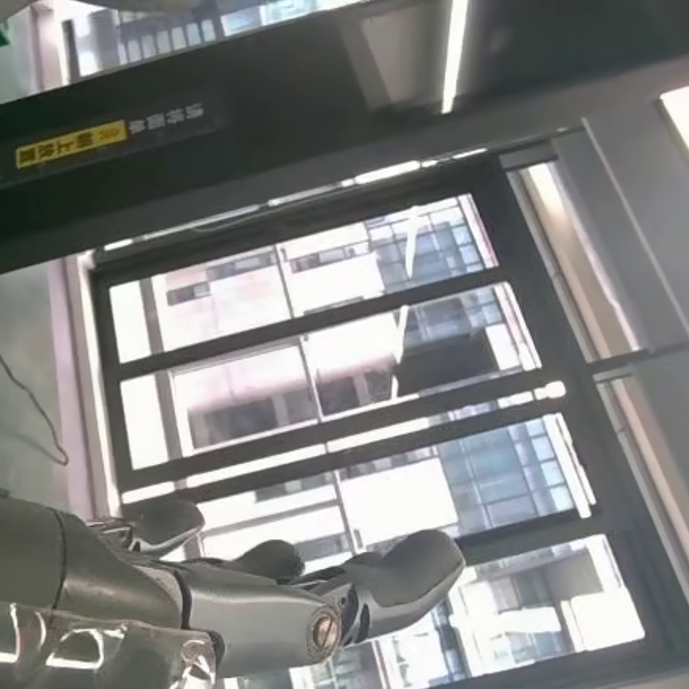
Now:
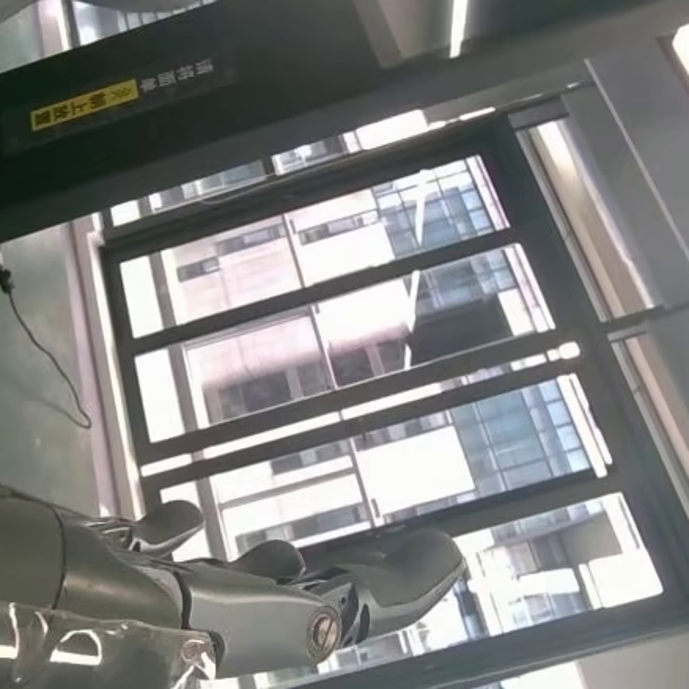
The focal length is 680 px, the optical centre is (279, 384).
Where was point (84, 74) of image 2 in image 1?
[71, 113]
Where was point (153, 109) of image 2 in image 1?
[141, 151]
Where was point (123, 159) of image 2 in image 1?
[108, 202]
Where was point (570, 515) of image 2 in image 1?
[553, 552]
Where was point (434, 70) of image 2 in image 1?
[427, 124]
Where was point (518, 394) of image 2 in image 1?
[504, 430]
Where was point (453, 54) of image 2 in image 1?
[445, 109]
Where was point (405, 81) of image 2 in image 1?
[396, 135]
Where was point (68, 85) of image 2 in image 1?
[55, 123]
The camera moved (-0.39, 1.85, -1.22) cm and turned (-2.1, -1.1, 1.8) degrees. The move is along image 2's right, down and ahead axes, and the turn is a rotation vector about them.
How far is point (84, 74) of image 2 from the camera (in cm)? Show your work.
In image 1: (71, 113)
Lens distortion: small
Without the rotation = (71, 113) rotated by (2.1, 1.1, -1.8) degrees = (73, 92)
Disparity in y = 92 - 74 = 18 px
Pixels from centre = 92 - 384 = -292 px
Depth = (focal length * move down - pixels from centre * move ahead) / disparity = (680 * 1.85 - (-292) * (-1.22)) / 18 = (1258 - 356.24) / 18 = 901.76 / 18 = 50.1 cm
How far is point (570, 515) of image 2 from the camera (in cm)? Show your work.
In image 1: (553, 552)
Lens distortion: small
Without the rotation = (553, 552) rotated by (2.1, 1.1, -1.8) degrees = (571, 518)
Disparity in y = 518 - 515 = 3 px, too small to triangulate
Depth by eye ~ 273.5 cm
